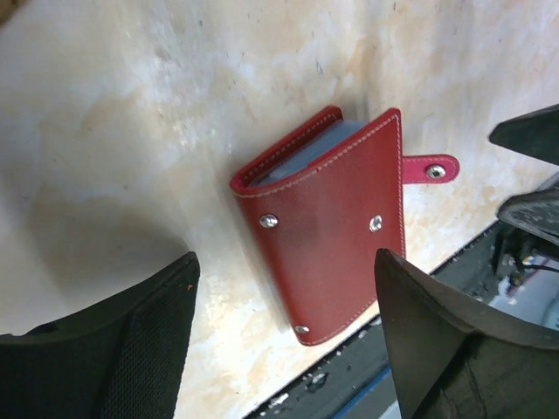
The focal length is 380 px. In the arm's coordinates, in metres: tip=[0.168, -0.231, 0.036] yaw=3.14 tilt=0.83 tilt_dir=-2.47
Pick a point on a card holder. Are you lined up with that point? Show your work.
Card holder: pixel (321, 214)
Where the gripper would land, going straight down: (266, 245)
Error right in the picture ≈ 0.023 m
Error up in the picture ≈ 0.011 m
Picture right, in the arm's axes = (cos(yaw), sin(yaw)) = (cos(3.14), sin(3.14)) = (-1.000, 0.002)
Picture up, in the arm's axes = (-sin(yaw), cos(yaw)) = (-0.002, -1.000)
Move = error right × picture right + error up × picture up = 0.023 × (-1.000, 0.002) + 0.011 × (-0.002, -1.000) = (-0.023, -0.011) m
New position = tip + move = (0.168, -0.231) + (-0.023, -0.011) = (0.145, -0.242) m
Distance to move = √((-0.023)² + (-0.011)²) = 0.025 m
Lined up (within 0.02 m)? 0.025 ≥ 0.02, so no
